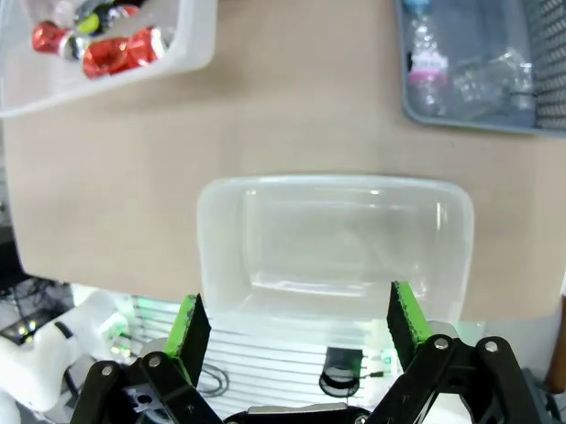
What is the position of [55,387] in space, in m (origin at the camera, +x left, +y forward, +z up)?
(0.477, 0.504, -0.364)

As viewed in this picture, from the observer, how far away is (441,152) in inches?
16.03

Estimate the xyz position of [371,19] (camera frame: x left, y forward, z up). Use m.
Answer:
(-0.122, 0.394, 0.267)

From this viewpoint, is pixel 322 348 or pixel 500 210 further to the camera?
pixel 322 348

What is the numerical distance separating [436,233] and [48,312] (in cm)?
246.5

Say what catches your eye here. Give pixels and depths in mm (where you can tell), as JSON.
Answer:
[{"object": "empty basket", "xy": [336, 181], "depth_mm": 451}, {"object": "blue cap", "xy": [416, 4]}]

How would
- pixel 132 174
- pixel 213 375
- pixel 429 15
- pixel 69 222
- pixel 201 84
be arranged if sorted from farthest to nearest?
pixel 213 375
pixel 69 222
pixel 132 174
pixel 201 84
pixel 429 15

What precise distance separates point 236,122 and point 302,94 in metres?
0.105

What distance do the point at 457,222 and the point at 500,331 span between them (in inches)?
47.45

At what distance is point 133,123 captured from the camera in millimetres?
516

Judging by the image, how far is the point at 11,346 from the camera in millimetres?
525

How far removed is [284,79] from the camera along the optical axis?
0.441 meters

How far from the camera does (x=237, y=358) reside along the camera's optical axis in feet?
2.386

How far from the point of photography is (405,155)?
1.382 ft

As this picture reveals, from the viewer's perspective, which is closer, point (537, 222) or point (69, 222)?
point (537, 222)

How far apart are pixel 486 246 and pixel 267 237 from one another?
32.6cm

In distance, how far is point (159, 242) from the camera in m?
0.546

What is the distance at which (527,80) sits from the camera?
13.73 inches
